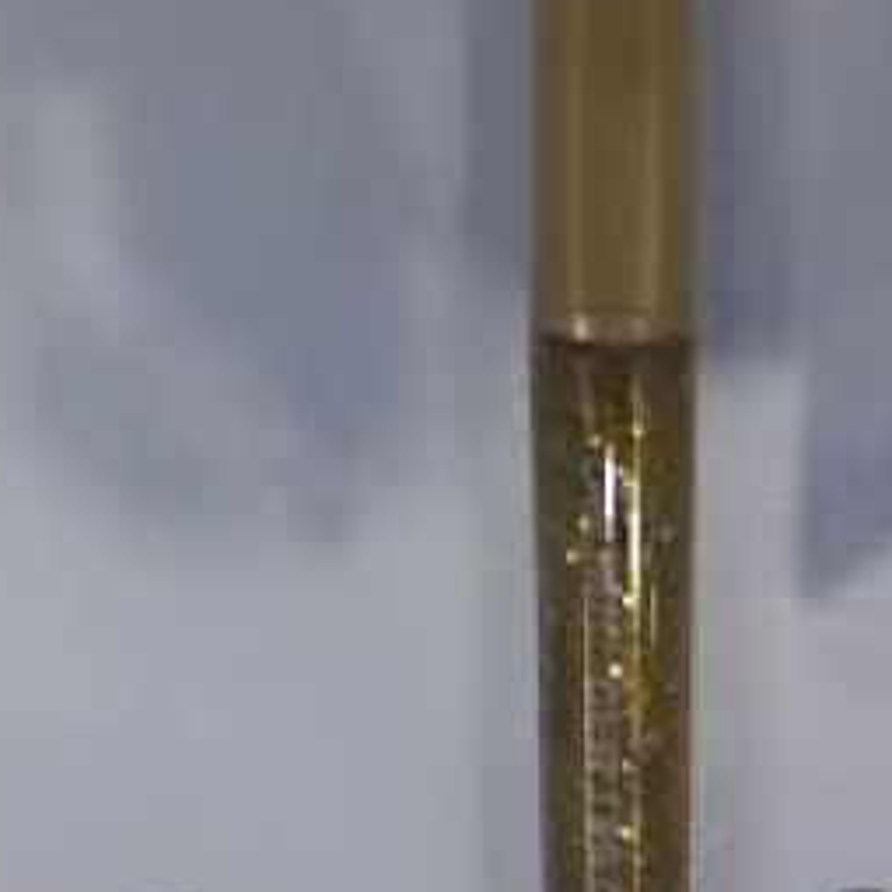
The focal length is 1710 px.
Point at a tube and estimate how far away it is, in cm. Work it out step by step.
Pixel: (613, 550)
Edge pixels: (536, 557), (694, 557)
Apparent span = 694 - 536 = 158 px
Physical span ~ 1.4 cm
Depth = focal length * physical span / apparent span = 1710 * 1.4 / 158 = 15.2 cm
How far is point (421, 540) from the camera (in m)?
0.164
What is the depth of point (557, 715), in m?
0.156
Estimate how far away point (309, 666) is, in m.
0.172
